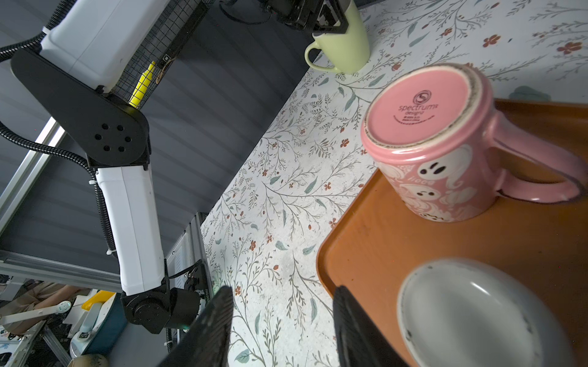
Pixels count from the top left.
**Question:** Horizontal alignment with the orange tray near x=381, y=242 requires moving which way, left or right?
**Answer:** Right, no doubt.

**Question:** Tool tip moves 20 centimeters along its heading. Still short of the orange tray near x=381, y=242 afterwards? Reply YES or NO.
**Answer:** NO

